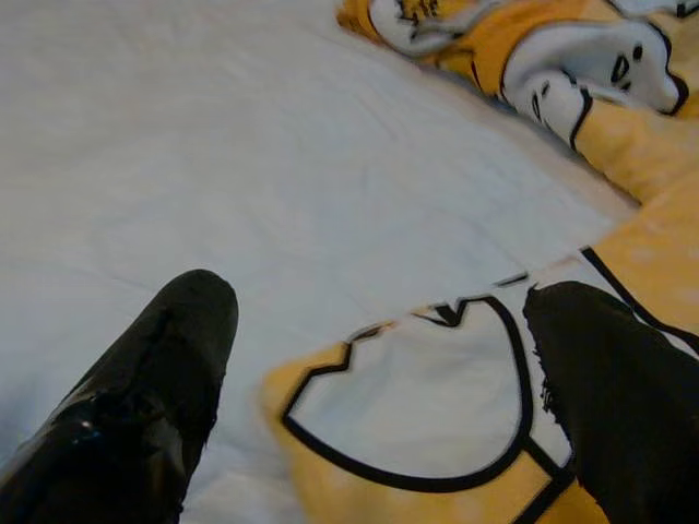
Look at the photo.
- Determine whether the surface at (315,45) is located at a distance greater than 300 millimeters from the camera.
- Yes.
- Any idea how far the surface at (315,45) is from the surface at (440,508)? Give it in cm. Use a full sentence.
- The direct distance between the surface at (315,45) and the surface at (440,508) works out to 55.9 centimeters.
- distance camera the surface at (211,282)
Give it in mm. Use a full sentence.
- The z-distance from the camera to the surface at (211,282) is 96 millimeters.
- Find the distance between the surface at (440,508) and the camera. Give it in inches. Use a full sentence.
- The distance from the camera to the surface at (440,508) is 6.8 inches.
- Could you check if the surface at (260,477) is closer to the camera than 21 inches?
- Yes.
